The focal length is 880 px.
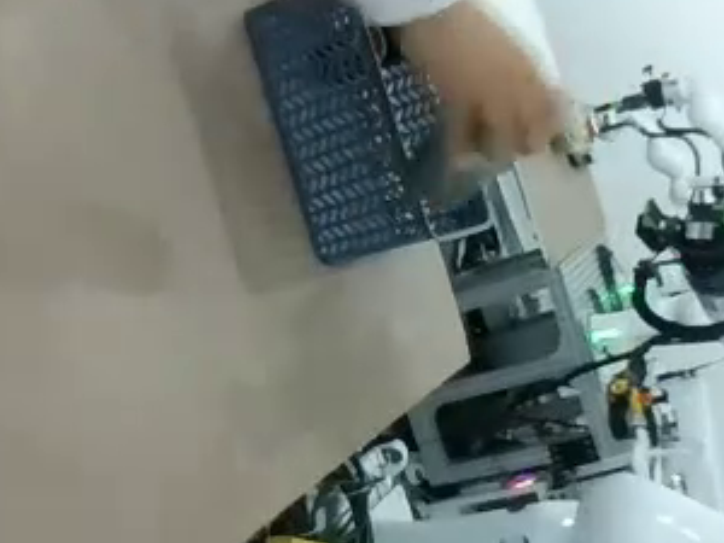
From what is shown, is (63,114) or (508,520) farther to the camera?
(508,520)

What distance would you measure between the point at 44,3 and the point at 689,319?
850mm

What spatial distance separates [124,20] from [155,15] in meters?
0.049

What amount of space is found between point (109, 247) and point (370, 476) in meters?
0.582

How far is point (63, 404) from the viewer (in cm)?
52.3

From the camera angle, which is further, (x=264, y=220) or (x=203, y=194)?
(x=264, y=220)

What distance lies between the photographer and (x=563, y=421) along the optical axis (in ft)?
9.485

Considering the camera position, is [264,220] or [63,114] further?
[264,220]

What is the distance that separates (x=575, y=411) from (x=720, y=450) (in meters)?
0.523

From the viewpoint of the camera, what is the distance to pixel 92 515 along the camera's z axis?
516mm

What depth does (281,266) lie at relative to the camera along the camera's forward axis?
0.807m

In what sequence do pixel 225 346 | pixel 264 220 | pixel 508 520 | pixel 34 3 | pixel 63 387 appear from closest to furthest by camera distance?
pixel 63 387 → pixel 34 3 → pixel 225 346 → pixel 264 220 → pixel 508 520

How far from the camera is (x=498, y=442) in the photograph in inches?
117.66

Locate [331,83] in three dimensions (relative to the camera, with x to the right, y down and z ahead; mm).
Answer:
(-30, -185, 851)

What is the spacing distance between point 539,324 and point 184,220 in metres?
2.315

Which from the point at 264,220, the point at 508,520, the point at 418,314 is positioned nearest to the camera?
the point at 264,220

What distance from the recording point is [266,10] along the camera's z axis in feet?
2.820

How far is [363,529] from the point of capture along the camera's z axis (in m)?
1.018

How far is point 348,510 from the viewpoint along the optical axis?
3.411 ft

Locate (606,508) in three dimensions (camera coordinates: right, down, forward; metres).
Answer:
(0.260, 0.248, 0.880)

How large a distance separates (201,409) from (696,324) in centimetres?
69.7

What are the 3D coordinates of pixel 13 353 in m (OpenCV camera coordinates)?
(-0.209, 0.046, 0.497)

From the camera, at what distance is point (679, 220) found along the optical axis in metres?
1.039
